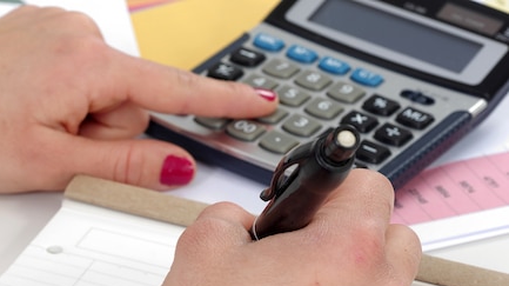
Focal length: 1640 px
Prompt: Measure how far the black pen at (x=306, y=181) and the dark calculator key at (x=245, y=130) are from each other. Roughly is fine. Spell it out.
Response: Seventeen centimetres

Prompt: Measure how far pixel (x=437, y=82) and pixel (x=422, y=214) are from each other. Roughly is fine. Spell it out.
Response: Eight centimetres

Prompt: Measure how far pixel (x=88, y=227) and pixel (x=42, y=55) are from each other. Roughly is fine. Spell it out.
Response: Nine centimetres

